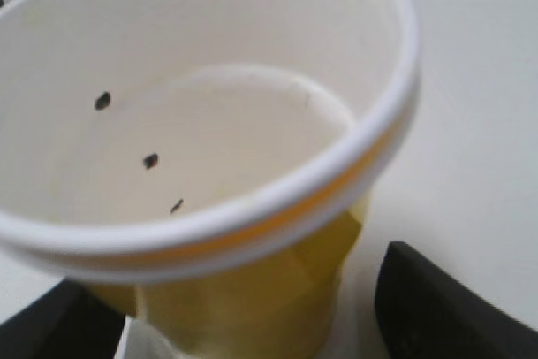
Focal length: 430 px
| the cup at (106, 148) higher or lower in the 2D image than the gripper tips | higher |
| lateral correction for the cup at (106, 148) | left |
